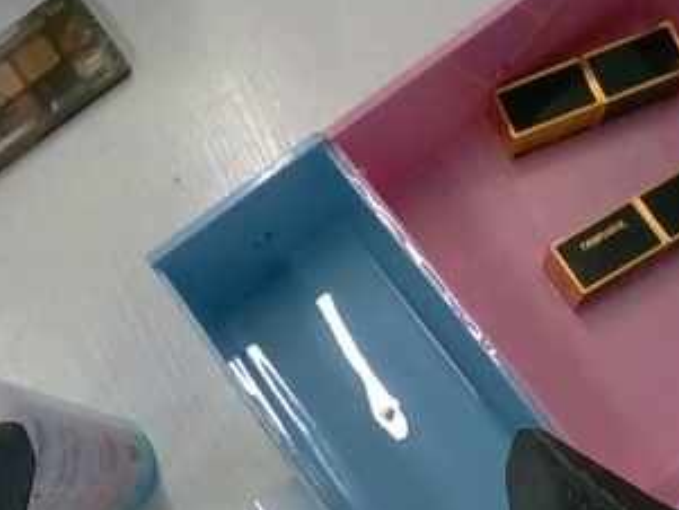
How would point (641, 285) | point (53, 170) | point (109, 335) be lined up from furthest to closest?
point (53, 170), point (109, 335), point (641, 285)

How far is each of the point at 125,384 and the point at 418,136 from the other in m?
0.158

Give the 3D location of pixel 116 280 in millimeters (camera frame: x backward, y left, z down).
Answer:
(-381, 97, 11)

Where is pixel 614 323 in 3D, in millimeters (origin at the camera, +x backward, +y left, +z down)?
(-347, -107, 27)

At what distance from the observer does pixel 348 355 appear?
356mm

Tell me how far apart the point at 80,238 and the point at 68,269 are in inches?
0.59

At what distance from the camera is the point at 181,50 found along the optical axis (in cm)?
40.9

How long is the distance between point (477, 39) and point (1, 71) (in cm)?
22.6

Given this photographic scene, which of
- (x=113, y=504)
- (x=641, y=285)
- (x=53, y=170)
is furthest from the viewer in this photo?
(x=53, y=170)

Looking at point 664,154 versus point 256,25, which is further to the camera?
point 256,25

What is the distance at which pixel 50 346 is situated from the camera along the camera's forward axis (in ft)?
1.232

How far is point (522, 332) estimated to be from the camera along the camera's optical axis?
1.150 feet

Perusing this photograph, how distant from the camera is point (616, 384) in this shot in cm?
34.0

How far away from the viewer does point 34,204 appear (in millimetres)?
396

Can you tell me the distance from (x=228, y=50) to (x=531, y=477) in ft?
1.015

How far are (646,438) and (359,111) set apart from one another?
0.532ft

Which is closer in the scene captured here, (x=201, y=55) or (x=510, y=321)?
(x=510, y=321)

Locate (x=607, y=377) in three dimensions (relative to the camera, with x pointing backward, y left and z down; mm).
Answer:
(-341, -103, 48)

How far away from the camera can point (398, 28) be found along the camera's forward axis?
39.9cm

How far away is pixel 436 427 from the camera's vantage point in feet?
1.125

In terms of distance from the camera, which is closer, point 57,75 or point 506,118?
point 506,118

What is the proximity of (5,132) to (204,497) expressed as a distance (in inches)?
7.41

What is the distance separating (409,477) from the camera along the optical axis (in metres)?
0.339
